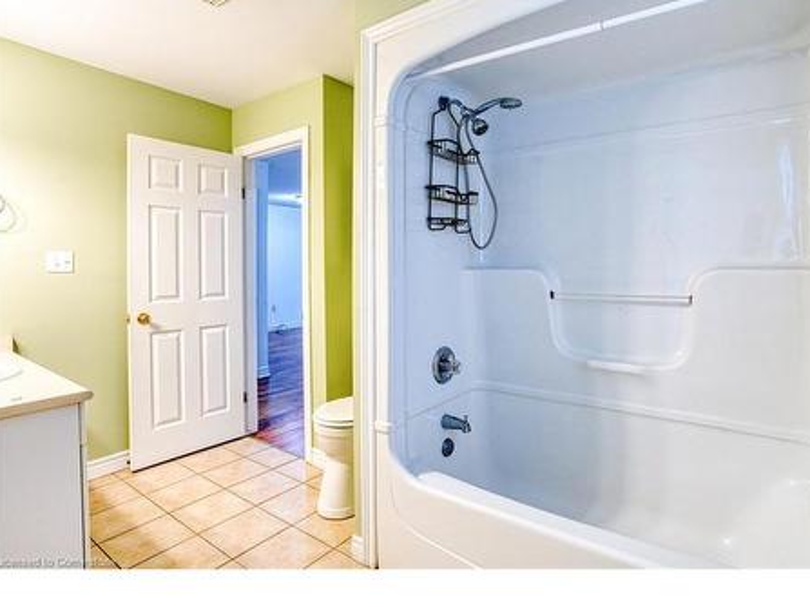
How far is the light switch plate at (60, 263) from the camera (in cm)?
231.4
